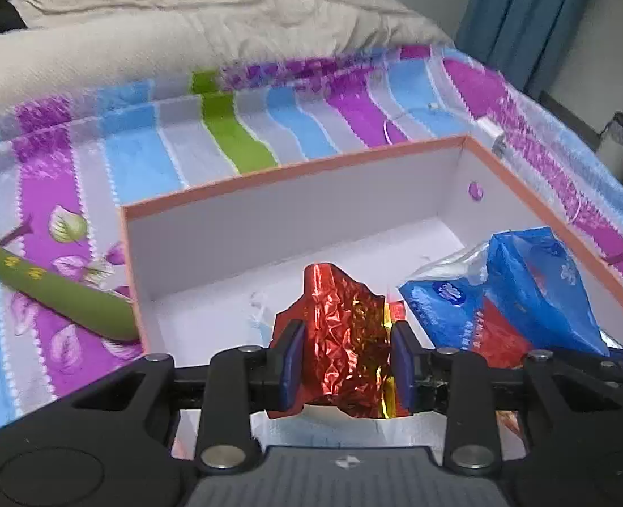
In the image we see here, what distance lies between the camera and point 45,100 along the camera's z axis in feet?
1.499

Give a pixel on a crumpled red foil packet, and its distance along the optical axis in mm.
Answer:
(342,324), 151 mm

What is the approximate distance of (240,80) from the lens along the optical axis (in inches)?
22.75

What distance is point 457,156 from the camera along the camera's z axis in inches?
16.38

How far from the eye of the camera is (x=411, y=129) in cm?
60.0

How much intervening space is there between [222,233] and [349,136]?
0.928 feet

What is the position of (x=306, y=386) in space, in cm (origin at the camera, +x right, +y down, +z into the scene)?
(-0.2, 4.6, 14.3)

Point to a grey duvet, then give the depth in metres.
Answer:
(153, 17), 0.553 metres

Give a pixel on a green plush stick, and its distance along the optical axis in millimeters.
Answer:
(11, 266), 338 millimeters

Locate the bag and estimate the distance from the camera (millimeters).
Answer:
(521, 289), 183 millimeters

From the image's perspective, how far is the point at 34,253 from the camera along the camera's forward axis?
37.1cm

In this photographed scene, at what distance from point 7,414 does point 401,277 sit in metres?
0.399

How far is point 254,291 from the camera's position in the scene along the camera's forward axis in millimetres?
393

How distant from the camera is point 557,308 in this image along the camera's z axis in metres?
0.174

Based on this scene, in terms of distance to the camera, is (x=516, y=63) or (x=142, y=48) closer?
(x=142, y=48)

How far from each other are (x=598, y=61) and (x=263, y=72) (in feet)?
6.503

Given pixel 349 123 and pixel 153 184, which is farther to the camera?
pixel 349 123

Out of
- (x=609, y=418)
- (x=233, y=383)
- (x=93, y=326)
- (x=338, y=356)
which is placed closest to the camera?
(x=609, y=418)

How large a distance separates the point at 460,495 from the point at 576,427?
2.7cm

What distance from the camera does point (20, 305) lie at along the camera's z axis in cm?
33.7

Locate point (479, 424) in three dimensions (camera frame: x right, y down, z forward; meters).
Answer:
(0.030, 0.032, 0.069)
